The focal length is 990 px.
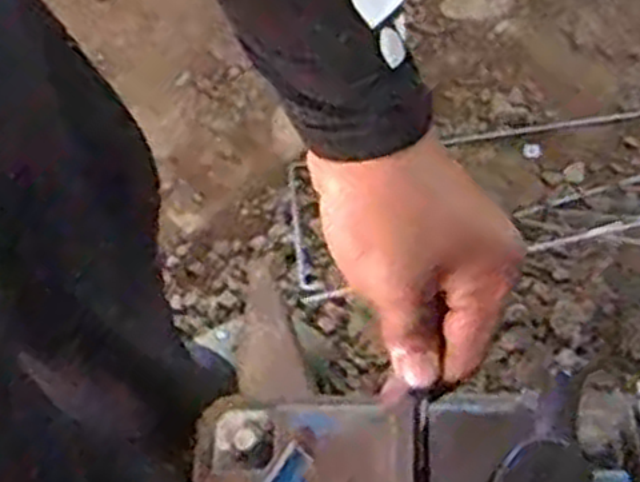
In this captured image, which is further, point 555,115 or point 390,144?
point 555,115

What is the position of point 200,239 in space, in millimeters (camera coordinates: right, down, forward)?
(-154, -1, 1308)

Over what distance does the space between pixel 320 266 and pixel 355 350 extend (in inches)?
4.88

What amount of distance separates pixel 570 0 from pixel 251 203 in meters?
0.541

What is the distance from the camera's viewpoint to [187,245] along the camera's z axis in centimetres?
130.5

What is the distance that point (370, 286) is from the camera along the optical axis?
41.8 centimetres

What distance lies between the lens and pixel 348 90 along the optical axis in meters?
0.389

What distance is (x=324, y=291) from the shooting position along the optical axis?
1.268 metres

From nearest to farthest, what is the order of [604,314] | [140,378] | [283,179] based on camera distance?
[140,378], [604,314], [283,179]

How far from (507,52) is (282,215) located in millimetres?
393

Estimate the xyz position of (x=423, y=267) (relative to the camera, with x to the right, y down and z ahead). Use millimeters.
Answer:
(44, 11, 419)

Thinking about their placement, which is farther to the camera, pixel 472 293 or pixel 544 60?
pixel 544 60

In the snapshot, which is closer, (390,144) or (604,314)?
(390,144)

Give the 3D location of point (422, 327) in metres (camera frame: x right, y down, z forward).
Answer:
(0.046, 0.039, 0.441)

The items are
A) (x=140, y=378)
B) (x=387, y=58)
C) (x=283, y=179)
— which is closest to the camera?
(x=387, y=58)

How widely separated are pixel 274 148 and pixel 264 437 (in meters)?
0.759

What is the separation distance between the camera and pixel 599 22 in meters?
1.396

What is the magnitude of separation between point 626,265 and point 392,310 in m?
0.858

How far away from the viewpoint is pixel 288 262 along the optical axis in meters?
1.289

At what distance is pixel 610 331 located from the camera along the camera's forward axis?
3.818 ft

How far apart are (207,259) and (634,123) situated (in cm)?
60.0

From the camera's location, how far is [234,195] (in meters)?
1.326

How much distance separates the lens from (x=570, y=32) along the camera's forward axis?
54.79 inches
